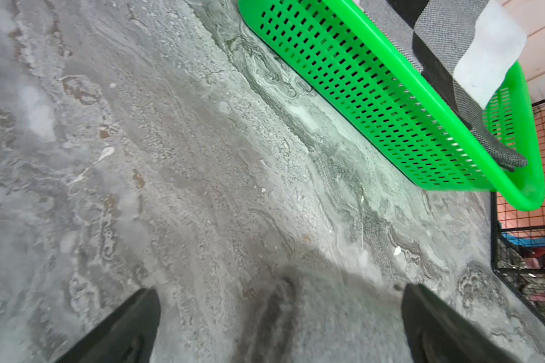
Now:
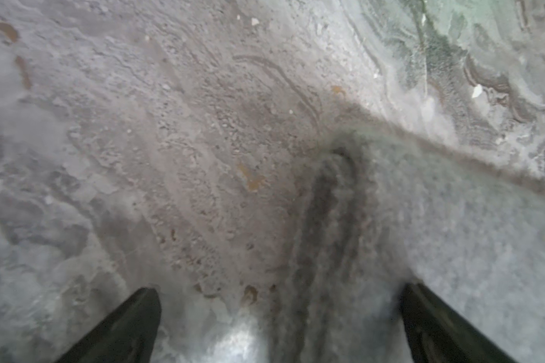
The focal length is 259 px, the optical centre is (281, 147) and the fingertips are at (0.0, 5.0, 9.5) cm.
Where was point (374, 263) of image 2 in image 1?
[301, 356]
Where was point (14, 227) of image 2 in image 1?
[106, 296]
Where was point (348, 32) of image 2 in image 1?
[316, 202]
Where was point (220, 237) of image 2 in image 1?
[218, 328]
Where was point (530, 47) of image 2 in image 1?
[434, 225]
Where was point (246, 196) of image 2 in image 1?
[240, 301]
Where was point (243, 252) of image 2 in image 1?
[230, 344]
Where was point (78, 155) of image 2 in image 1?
[152, 256]
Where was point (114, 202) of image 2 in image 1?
[163, 290]
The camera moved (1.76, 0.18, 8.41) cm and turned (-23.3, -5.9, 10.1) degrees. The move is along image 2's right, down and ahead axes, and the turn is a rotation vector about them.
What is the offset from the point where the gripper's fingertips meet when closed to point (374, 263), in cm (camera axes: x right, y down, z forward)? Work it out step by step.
In image 1: (301, 356)
Lens distortion: small, but non-square pixels can throw off triangulation
Estimated depth ≈ 9.4 cm
Right of the camera ≈ 3.4 cm
Down from the camera ≈ 4.0 cm
Offset = (right, down, depth) − fingertips = (3.4, 4.0, 9.4) − (0.0, 5.0, 9.5) = (3.4, -1.0, -0.1) cm
Between the fingers? maybe
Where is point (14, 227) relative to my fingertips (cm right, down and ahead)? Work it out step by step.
In image 1: (106, 296)
Lens distortion: small
Corrected for the turn = (106, 296) rotated by (23.3, 5.9, -10.1) degrees = (178, 193)
Disparity in x = 178 − 14 = 164 px
Pixels from centre = 178 − 281 = -103 px
Depth = (focal length × move right − pixels from centre × move ahead) ÷ disparity = (259 × 1.76 − (-103) × 8.41) ÷ 164 = (455.84 − (-866.23)) ÷ 164 = 1322.07 ÷ 164 = 8.1 cm
Right of the camera ≈ -8.4 cm
Down from the camera ≈ 2.3 cm
Offset = (right, down, depth) − fingertips = (-8.4, 2.3, 8.1) − (0.0, 5.0, 9.5) = (-8.4, -2.7, -1.4) cm
Between the fingers? no
